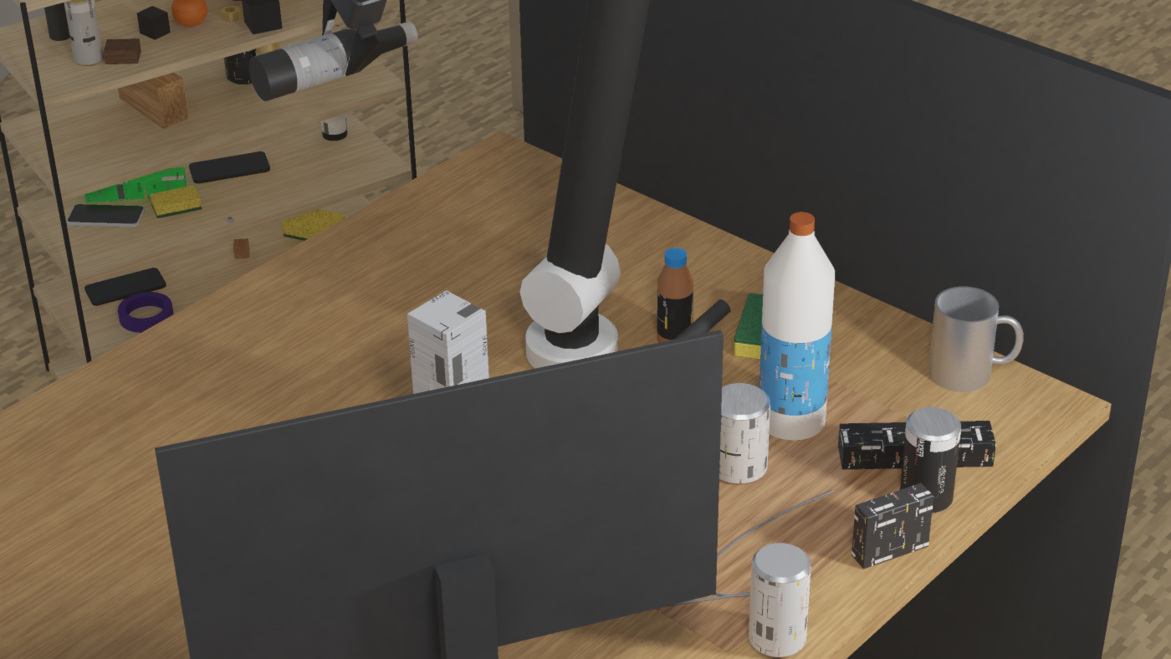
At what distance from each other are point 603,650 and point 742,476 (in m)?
0.339

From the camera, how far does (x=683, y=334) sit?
272.1 centimetres

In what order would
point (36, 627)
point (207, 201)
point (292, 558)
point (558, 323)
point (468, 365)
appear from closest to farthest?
1. point (292, 558)
2. point (36, 627)
3. point (468, 365)
4. point (558, 323)
5. point (207, 201)

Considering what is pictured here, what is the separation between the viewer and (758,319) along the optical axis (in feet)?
9.585

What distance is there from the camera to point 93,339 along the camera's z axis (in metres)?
4.153

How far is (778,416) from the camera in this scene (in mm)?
2734

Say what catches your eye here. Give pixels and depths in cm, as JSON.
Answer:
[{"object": "mug", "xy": [967, 339], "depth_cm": 277.9}]

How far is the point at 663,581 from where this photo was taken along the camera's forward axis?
226.5cm

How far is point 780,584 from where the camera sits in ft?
7.732

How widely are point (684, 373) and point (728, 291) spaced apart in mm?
928

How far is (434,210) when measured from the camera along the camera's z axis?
3.216 meters

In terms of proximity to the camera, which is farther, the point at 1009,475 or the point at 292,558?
the point at 1009,475

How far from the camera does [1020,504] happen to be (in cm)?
309.8

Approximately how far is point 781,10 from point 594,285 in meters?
0.499

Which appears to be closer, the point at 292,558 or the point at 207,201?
the point at 292,558

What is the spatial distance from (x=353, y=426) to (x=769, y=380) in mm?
833

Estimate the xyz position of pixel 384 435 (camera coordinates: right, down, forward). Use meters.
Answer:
(-0.192, 0.101, 2.034)

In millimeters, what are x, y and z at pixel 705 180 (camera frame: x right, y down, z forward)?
(182, -227, 3237)
